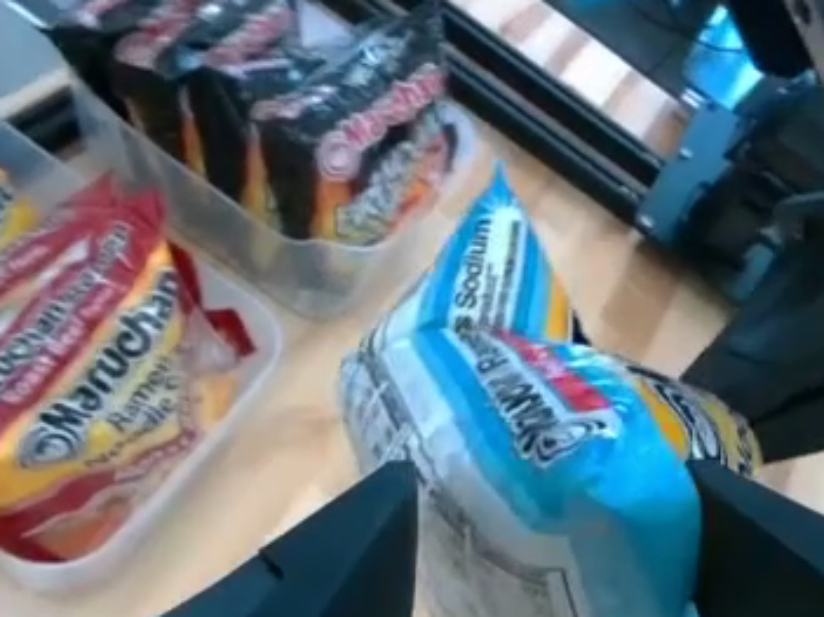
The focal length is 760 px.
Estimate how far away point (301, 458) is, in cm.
40.1
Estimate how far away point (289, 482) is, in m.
0.393
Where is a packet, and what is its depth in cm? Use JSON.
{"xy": [92, 392], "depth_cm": 27.4}
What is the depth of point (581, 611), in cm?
10.3
